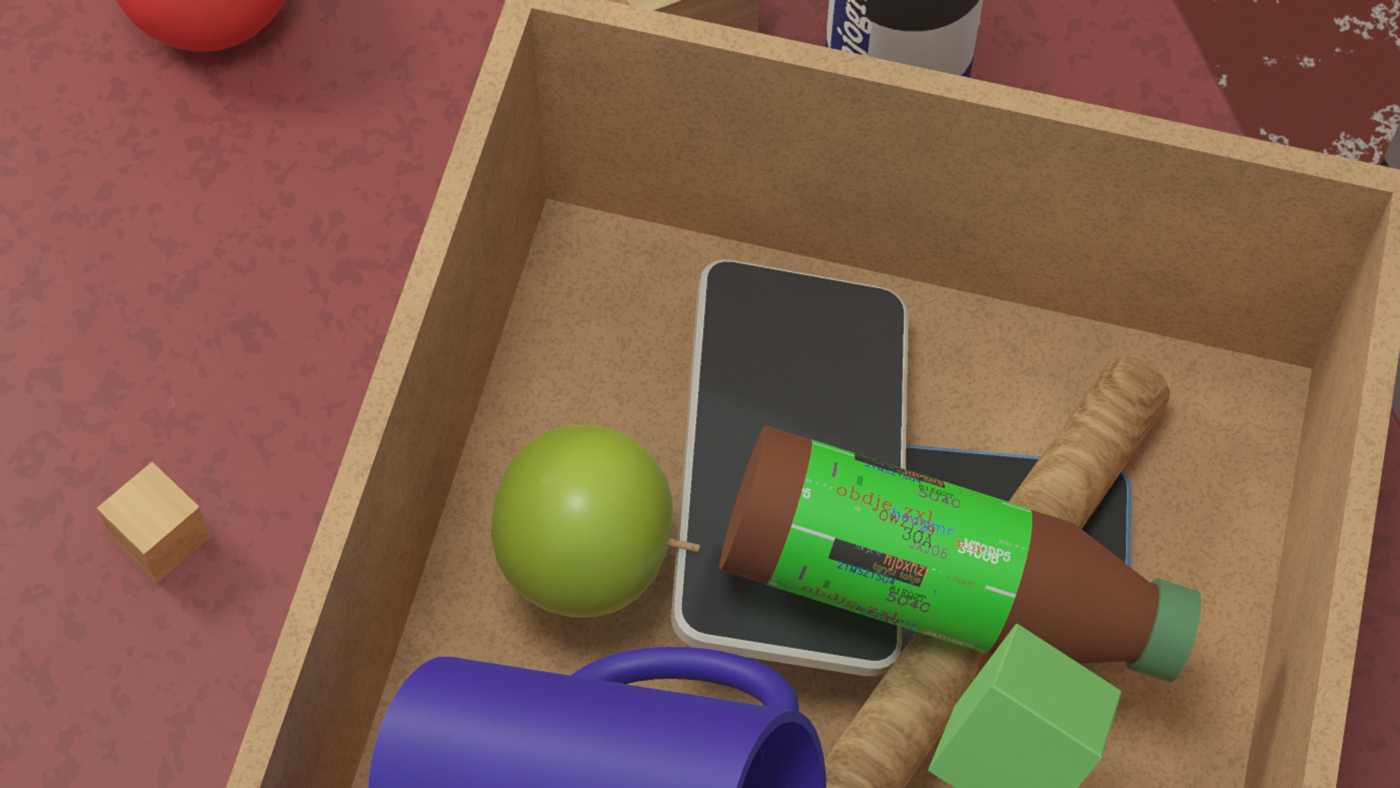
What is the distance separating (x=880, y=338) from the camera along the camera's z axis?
899mm

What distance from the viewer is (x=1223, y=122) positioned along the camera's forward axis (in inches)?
38.39

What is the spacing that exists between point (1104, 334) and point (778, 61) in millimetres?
171

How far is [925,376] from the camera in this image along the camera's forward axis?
92.0 centimetres

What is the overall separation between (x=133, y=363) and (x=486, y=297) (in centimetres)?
13.6

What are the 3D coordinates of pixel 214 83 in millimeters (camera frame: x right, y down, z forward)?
(-183, -117, 979)

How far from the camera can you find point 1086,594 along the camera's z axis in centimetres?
79.0

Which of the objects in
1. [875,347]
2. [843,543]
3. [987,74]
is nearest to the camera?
[843,543]

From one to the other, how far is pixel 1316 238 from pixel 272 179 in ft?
1.234

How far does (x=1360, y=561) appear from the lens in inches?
29.92

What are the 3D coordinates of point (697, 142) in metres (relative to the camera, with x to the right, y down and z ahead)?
(-0.001, -0.086, 0.895)

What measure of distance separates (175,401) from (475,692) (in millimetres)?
237

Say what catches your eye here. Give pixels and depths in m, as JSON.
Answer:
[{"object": "phone", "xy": [802, 386], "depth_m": 0.880}, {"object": "mug", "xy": [596, 726], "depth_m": 0.708}]

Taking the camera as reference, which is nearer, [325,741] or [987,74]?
[325,741]

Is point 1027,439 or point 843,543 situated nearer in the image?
point 843,543

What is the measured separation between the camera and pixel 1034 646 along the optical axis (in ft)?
2.451

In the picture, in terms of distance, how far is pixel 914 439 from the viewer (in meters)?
0.908

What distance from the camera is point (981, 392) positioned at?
0.917 meters
